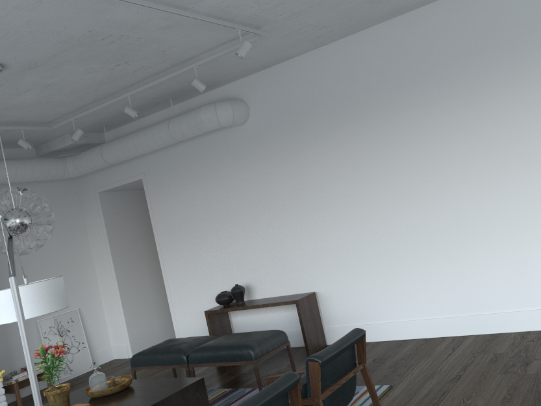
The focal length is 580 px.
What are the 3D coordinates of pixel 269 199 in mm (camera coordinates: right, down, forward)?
(-14, -39, 6773)

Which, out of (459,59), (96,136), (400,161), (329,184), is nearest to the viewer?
(459,59)

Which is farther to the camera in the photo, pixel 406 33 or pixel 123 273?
pixel 123 273

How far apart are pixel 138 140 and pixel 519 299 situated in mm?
4742

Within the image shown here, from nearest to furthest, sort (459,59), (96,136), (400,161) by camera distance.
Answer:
(459,59)
(400,161)
(96,136)

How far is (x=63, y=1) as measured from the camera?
3.83 metres

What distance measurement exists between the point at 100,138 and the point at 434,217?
16.0ft

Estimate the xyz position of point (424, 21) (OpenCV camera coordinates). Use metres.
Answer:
(1.49, -1.76, 5.52)

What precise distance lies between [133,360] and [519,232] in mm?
4081

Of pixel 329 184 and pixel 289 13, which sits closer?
pixel 289 13

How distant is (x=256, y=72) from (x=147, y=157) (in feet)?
6.84

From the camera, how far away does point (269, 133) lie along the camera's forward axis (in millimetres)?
6678

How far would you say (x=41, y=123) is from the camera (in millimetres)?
6918

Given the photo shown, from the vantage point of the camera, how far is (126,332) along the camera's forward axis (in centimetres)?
843

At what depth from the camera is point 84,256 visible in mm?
8558

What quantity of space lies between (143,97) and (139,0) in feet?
9.42

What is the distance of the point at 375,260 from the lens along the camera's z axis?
608cm

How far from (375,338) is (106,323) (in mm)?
4354

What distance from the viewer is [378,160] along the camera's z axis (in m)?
5.94

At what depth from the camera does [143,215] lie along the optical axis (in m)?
9.10

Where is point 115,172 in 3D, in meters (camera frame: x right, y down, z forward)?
(-2.19, -0.43, 8.22)

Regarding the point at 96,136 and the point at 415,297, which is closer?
the point at 415,297

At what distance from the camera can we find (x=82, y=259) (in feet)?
28.0
